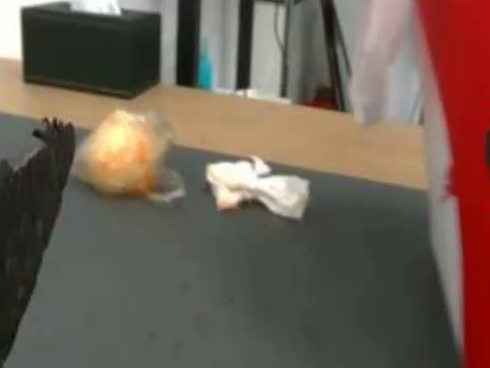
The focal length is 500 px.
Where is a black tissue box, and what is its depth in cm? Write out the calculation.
Pixel: (75, 50)
Edge pixels: (23, 40), (160, 57)
Size in pixels = √((160 − 23)² + (57 − 40)²) = 138 px
Real size ≈ 22.7 cm
Depth = focal length × real size ÷ size in pixels = 500 × 22.7 ÷ 138 = 82.2 cm
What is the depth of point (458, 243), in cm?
25.5
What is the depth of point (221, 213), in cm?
49.6
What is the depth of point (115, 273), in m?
0.403
